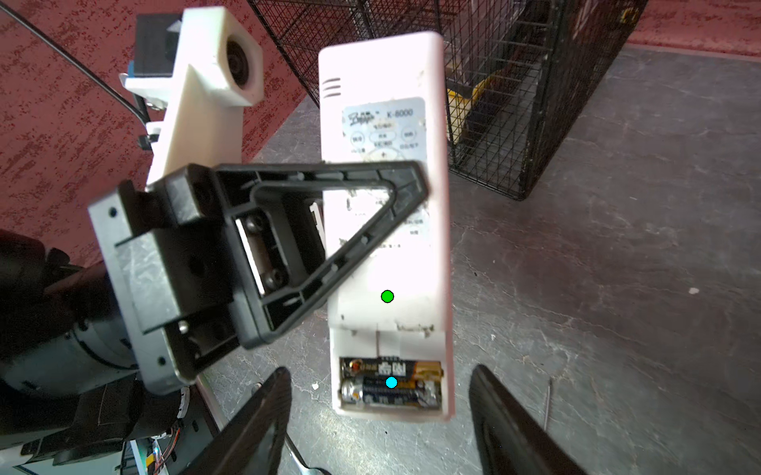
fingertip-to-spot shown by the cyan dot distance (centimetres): 2.4
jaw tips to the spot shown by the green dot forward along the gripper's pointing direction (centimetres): 2.6
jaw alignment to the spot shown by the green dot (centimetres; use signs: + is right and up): (0.6, 1.4)
